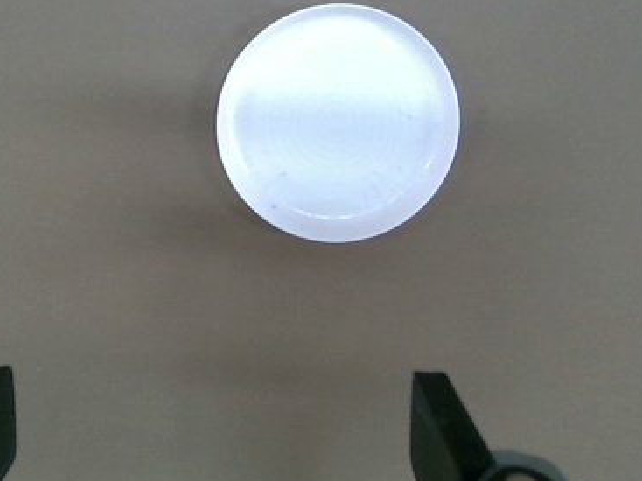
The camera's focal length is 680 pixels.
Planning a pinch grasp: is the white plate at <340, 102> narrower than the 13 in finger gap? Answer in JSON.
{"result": true}

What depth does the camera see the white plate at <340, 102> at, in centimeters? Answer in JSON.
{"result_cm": 52.5}

